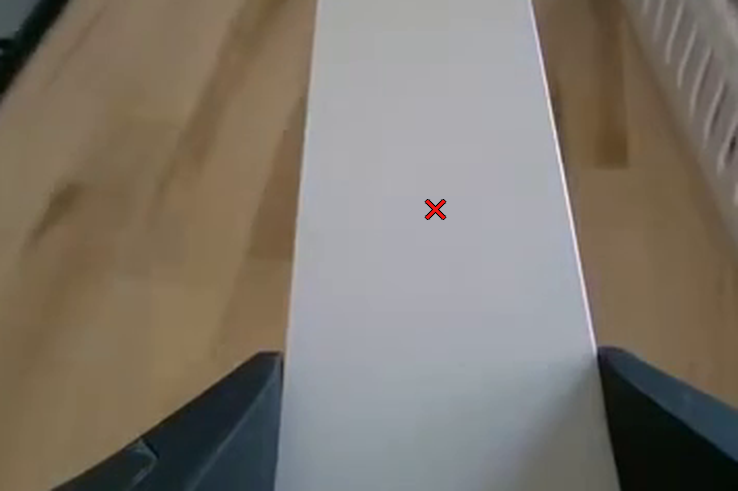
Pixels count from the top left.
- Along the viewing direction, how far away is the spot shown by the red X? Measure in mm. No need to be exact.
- 114 millimetres
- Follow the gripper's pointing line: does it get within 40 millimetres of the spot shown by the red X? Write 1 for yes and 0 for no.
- 1
